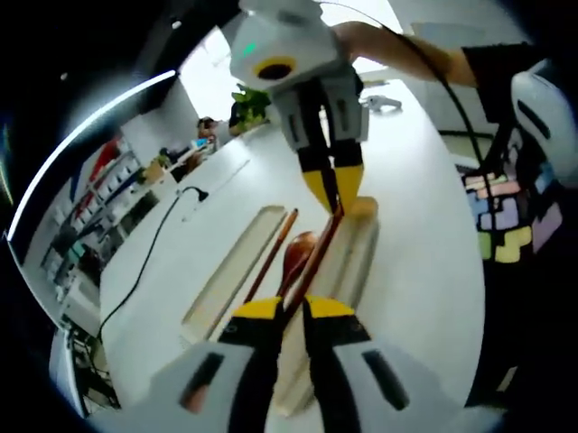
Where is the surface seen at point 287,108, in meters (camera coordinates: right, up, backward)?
(-0.007, 0.094, -0.152)

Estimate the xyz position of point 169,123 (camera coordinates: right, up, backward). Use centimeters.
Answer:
(-318.5, 229.1, -361.4)

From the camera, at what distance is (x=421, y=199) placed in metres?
0.20

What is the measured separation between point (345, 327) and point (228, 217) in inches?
12.84

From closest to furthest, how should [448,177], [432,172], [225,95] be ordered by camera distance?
1. [448,177]
2. [432,172]
3. [225,95]

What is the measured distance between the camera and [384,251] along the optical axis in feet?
0.57

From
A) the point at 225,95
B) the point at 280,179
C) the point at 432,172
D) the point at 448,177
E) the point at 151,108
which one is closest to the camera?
the point at 448,177

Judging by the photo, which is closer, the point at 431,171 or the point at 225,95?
the point at 431,171

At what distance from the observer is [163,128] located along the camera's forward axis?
3.50m

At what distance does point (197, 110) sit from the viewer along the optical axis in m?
3.08

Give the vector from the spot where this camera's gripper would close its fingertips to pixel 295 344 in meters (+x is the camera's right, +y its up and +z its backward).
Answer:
(0.003, -0.061, -0.009)

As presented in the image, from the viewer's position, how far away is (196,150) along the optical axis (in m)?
2.53

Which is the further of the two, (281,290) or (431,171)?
(431,171)

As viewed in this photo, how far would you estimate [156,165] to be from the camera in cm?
211.3

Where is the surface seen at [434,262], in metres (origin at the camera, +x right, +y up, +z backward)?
(0.131, -0.046, -0.137)

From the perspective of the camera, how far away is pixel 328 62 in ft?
0.33

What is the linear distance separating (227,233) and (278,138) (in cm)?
50.6

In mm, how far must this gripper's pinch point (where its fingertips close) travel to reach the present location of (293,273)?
67

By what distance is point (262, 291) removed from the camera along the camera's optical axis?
0.635 feet

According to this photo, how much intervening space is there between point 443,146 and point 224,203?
1.582 feet

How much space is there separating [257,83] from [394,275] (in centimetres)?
19.4

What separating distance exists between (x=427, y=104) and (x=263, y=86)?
2.31 meters

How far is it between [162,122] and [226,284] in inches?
202.82

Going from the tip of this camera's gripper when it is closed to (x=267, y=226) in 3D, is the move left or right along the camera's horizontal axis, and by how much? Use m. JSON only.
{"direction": "left", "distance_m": 0.038}

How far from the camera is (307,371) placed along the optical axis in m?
0.11

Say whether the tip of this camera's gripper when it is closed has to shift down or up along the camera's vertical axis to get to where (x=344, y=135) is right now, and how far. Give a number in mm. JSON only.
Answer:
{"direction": "up", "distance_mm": 111}
